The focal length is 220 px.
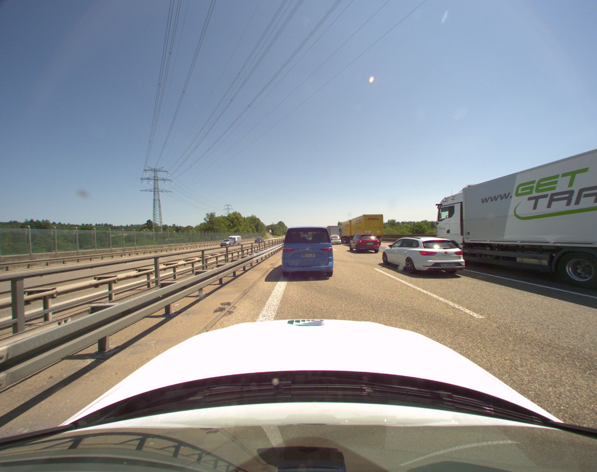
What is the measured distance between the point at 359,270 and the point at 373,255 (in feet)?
23.1

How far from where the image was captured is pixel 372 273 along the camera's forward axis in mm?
8813

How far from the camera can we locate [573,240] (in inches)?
243

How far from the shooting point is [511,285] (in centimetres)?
642

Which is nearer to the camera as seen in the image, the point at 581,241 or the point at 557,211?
the point at 581,241

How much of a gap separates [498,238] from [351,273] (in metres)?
5.77

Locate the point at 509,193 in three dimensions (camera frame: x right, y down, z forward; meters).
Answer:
(7.43, -1.46, 8.03)

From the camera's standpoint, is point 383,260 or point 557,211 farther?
point 383,260

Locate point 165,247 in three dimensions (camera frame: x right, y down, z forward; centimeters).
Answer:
(-2370, 213, 3854)

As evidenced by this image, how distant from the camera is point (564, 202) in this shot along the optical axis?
6404 millimetres

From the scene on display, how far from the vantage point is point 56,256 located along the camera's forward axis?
70.8ft

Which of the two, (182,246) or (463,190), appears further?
(182,246)

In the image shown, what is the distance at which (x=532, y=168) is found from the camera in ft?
23.8

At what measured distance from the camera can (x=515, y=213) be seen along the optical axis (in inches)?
308

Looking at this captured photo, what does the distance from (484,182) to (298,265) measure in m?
8.37

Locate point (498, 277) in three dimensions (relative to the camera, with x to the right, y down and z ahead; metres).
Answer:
(6.70, 1.45, 7.64)

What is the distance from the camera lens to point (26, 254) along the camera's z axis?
19090 millimetres

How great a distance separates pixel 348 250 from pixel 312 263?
14516 millimetres

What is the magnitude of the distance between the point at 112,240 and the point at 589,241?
126ft

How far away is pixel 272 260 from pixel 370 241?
896cm

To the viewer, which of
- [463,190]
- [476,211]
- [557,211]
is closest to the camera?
[557,211]

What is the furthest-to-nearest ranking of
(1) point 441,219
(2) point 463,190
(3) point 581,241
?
1. (1) point 441,219
2. (2) point 463,190
3. (3) point 581,241

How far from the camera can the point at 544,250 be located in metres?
7.52
